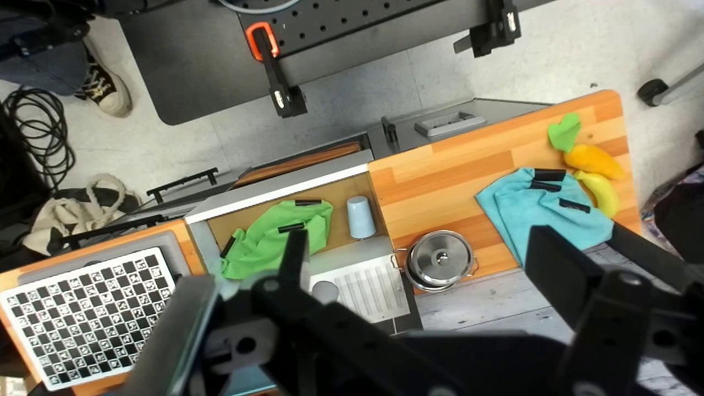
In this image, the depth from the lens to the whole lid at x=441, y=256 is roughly 65.5 cm.
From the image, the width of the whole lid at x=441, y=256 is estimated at 9.7 cm.
